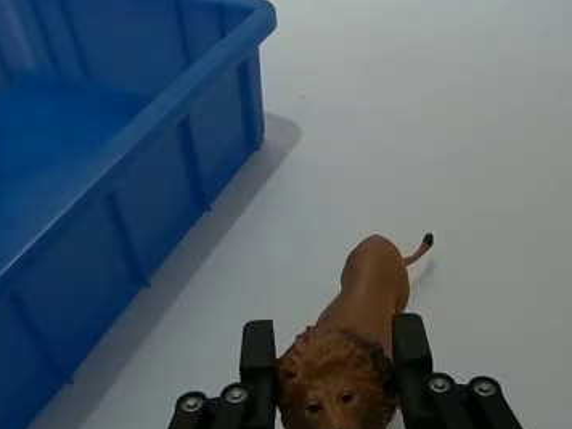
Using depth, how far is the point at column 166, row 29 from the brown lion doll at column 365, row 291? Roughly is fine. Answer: Approx. 7 in
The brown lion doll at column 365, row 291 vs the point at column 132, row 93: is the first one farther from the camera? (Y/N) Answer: N
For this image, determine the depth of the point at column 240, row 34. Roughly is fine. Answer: Approx. 10 in
